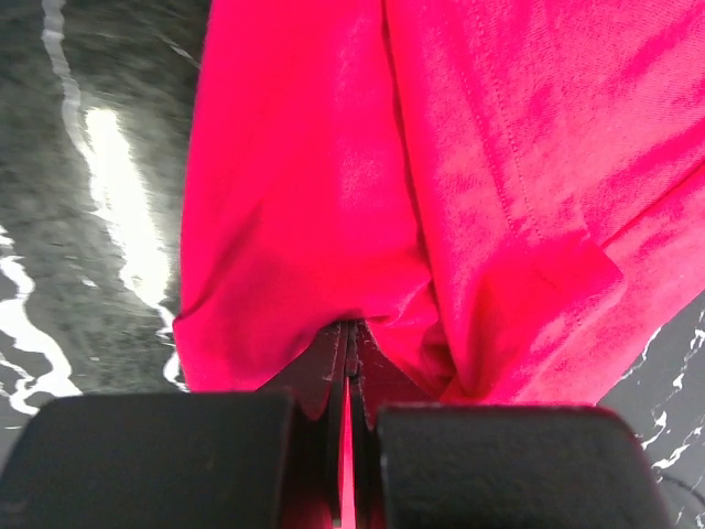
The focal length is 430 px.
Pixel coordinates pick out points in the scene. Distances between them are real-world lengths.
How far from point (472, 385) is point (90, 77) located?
0.469ft

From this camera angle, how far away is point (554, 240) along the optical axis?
0.477 feet

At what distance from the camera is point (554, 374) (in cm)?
16.9

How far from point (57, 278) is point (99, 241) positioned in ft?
0.055

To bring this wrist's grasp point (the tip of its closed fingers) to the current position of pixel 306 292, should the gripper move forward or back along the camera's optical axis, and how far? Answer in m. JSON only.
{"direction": "back", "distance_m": 0.022}

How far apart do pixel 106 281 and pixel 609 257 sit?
169mm

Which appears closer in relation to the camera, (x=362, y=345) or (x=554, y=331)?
(x=362, y=345)

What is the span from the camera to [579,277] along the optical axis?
5.65 inches

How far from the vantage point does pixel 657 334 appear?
0.207m

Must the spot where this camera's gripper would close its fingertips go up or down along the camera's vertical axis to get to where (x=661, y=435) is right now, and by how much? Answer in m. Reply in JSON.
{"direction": "down", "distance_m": 0.086}

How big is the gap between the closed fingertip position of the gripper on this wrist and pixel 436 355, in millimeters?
36

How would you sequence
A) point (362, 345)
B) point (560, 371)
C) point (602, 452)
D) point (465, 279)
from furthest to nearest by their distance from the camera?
1. point (560, 371)
2. point (465, 279)
3. point (362, 345)
4. point (602, 452)

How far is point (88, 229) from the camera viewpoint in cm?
11.5

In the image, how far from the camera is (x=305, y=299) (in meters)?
0.128

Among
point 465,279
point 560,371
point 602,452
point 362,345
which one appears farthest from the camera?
point 560,371

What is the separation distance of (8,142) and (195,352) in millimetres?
72

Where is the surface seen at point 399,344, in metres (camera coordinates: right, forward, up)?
(0.016, 0.150, -0.027)

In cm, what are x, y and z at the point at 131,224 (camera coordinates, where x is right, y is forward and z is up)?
(-6.1, 11.7, 1.2)

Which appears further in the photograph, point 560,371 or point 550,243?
point 560,371

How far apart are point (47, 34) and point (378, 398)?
10.3cm

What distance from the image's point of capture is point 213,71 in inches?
3.89

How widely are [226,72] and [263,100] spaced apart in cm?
1.0

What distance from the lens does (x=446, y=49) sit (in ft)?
0.356

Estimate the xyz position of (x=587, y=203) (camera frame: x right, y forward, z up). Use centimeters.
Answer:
(8.0, 14.6, 2.2)

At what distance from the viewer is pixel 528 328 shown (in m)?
0.139

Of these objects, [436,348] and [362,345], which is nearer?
[362,345]

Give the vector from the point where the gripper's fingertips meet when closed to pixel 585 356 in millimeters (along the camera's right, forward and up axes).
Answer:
(95, 22, -16)
